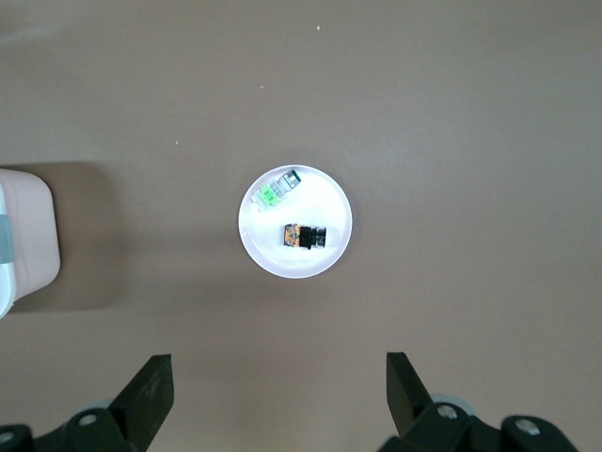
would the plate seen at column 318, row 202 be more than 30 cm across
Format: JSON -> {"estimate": false}
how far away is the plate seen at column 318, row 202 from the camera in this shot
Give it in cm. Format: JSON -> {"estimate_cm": 60.4}
